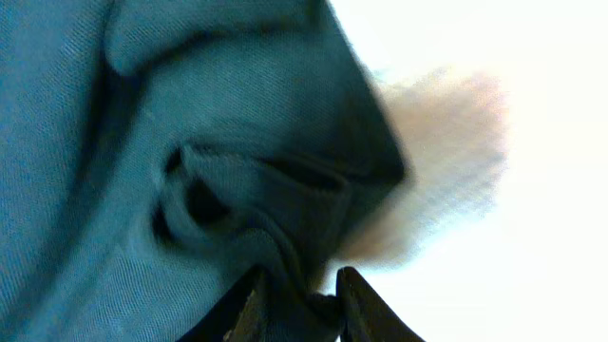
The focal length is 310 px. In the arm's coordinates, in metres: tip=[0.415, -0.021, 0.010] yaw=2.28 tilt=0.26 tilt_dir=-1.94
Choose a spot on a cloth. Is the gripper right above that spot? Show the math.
Cloth: at (201, 160)
Where the gripper would land: (305, 261)
Gap right in the image ≈ -0.037 m
Gap up in the image ≈ 0.035 m
Image right, in the arm's axes = (cos(yaw), sin(yaw)) = (cos(2.28), sin(2.28)) = (-0.651, 0.759)
Image up, in the arm's axes = (-sin(yaw), cos(yaw)) = (-0.759, -0.651)
Move = gap right × image right + gap up × image up = -0.037 × (-0.651, 0.759) + 0.035 × (-0.759, -0.651) = (-0.002, -0.051) m
New position = tip + move = (0.415, -0.021) + (-0.002, -0.051) = (0.413, -0.072) m
Distance to move = √((-0.002)² + (-0.051)²) = 0.051 m
Lined up (within 0.02 m)? 0.051 ≥ 0.02, so no
